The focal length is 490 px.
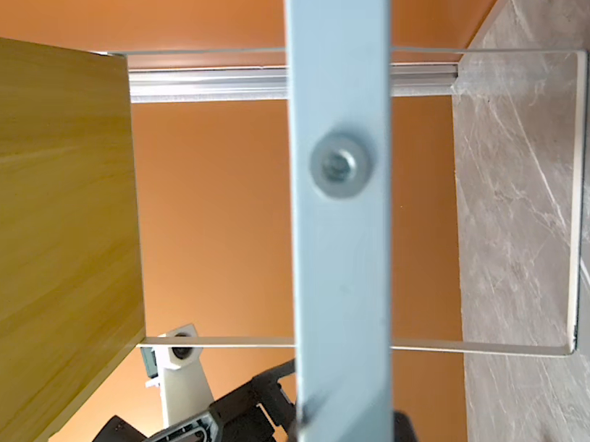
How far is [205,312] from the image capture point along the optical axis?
0.876 meters

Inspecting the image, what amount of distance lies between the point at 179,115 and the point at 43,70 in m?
0.590

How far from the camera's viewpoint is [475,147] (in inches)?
23.68

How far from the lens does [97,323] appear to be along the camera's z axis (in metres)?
0.355

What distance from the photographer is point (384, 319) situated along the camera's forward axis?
0.216 ft

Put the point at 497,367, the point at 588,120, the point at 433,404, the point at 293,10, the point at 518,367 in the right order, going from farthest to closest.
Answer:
the point at 433,404, the point at 497,367, the point at 518,367, the point at 588,120, the point at 293,10

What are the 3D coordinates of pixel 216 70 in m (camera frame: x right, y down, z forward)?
(-0.129, -0.241, 0.821)

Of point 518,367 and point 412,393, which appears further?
point 412,393

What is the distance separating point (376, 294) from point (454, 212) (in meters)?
0.777

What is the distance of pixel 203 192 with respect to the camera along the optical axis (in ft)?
2.864

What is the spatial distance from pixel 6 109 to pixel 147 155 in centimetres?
63.4

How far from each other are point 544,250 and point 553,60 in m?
0.147

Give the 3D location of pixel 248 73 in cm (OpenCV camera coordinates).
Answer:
(-7.5, -23.7, 81.7)

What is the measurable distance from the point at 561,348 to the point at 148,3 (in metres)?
0.560

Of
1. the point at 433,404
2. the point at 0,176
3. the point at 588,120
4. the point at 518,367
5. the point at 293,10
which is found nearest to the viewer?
the point at 293,10

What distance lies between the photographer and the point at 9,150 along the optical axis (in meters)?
0.271

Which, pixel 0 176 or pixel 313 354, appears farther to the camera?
pixel 0 176

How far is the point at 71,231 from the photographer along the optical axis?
12.75 inches

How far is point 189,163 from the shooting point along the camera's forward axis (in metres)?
0.877

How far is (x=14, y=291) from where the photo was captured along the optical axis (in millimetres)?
278

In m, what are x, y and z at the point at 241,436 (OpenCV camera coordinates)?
(-0.043, 0.172, 0.457)

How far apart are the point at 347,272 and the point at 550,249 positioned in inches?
14.74

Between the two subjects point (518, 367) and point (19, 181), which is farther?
point (518, 367)
